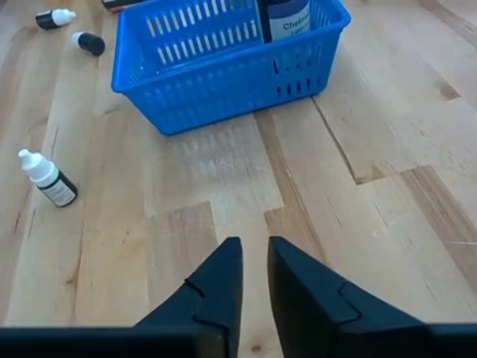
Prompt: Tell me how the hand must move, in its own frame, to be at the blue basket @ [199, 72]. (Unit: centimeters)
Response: Left: 2.9 cm, up: 5.0 cm and forward: 13.8 cm.

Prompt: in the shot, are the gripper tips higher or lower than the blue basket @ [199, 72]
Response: Lower.

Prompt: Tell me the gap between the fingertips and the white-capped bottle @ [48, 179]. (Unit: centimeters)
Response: 18.0 cm.

